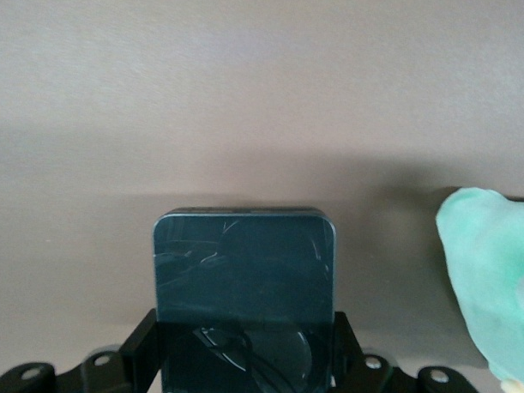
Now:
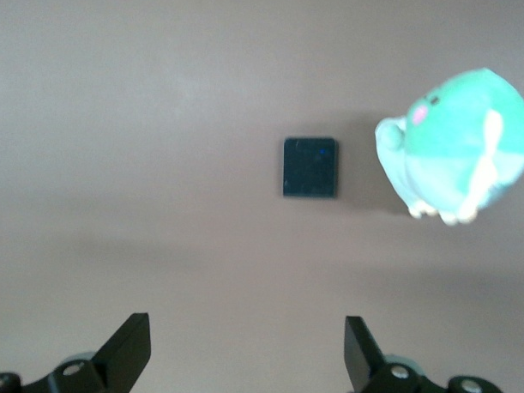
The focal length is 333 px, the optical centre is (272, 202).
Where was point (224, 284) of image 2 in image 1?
out of view
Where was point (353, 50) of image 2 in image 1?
[404, 19]
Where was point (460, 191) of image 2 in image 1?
out of view
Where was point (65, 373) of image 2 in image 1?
on the gripper
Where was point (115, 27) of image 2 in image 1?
out of view
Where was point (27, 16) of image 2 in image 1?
out of view
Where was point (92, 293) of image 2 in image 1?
out of view
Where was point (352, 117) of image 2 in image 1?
[387, 180]
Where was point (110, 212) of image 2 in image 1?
out of view
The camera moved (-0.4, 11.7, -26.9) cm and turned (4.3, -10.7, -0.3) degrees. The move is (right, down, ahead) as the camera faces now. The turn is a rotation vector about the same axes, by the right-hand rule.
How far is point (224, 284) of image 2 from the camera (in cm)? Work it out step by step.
Same point in image 1: out of view, so can't triangulate
Depth ≈ 51.8 cm
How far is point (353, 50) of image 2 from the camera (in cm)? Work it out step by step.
Same point in image 1: (404, 19)
Lens distortion: small
Without the rotation = (404, 19) rotated by (-4.3, 10.7, 0.3) degrees = (476, 35)
Parallax in x = 476 − 353 = 123 px
Pixels from centre = 476 − 272 = 204 px
Depth = (focal length × move right − pixels from centre × move ahead) ÷ parallax = (333 × (-0.4) − 204 × (-26.9)) ÷ 123 = (-133.2 − (-5487.6)) ÷ 123 = 5354.4 ÷ 123 = 43.5 cm
